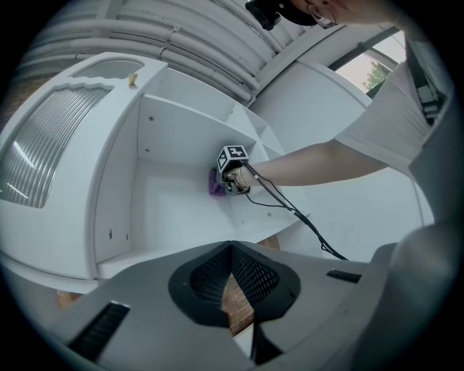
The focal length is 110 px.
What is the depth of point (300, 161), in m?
0.219
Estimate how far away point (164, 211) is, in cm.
32.4
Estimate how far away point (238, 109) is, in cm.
52.0
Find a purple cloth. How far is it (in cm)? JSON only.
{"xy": [216, 190], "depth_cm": 46.5}
